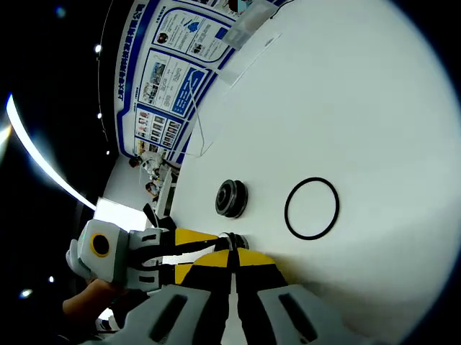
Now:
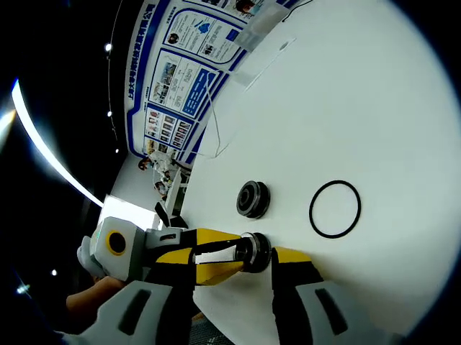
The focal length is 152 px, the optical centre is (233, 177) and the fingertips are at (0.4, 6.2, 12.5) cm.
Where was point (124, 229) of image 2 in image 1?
[108, 231]
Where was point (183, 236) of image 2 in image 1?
[162, 237]
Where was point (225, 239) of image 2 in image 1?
[202, 240]
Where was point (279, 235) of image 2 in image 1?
[255, 235]
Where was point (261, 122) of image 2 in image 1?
[242, 120]
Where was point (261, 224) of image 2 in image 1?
[238, 224]
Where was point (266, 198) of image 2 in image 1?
[243, 197]
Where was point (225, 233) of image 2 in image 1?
[202, 234]
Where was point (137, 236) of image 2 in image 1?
[120, 237]
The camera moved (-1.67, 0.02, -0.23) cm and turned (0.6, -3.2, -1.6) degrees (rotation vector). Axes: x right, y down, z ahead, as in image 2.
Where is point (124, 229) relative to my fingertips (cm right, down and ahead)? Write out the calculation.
In image 1: (108, 231)
Lens distortion: too large to triangulate
Depth ≈ 13.1 cm
Right of the camera ≈ -12.1 cm
Down from the camera ≈ 5.8 cm
Offset = (right, down, depth) − fingertips = (-12.1, 5.8, 13.1) − (0.4, 6.2, 12.5) = (-12.5, -0.4, 0.6) cm
Between the fingers? no
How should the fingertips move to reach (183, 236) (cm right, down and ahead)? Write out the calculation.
In image 1: (162, 237)
Lens distortion: too large to triangulate
Depth ≈ 15.6 cm
Right of the camera ≈ -5.6 cm
Down from the camera ≈ 6.7 cm
Offset = (right, down, depth) − fingertips = (-5.6, 6.7, 15.6) − (0.4, 6.2, 12.5) = (-6.0, 0.5, 3.1) cm
Between the fingers? no
